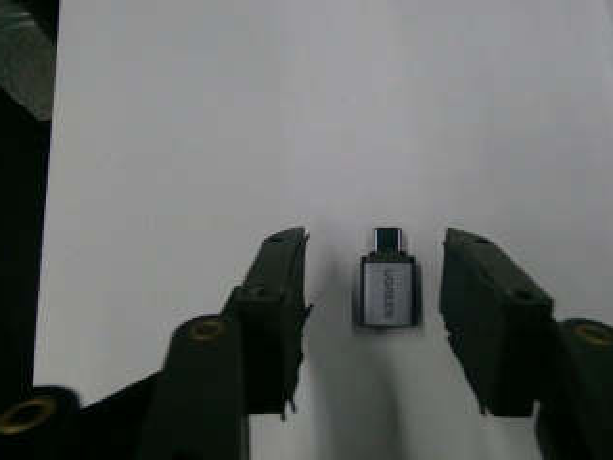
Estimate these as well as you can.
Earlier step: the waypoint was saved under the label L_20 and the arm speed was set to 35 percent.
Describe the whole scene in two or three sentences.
A small grey and black adapter marked UGREEN lies on a plain white surface. Two dark gripper fingers reach in from the bottom of the view, one on either side of it. A dark area is visible beyond the left edge of the surface.
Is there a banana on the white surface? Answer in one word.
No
Tell me the distance from the viewpoint to the small grey USB adapter @ 387,292. Measure in millimetres. Just the number.
107
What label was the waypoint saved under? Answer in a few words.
Label L_20
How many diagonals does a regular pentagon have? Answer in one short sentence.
A regular pentagon has five diagonals.
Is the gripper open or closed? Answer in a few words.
It is open.
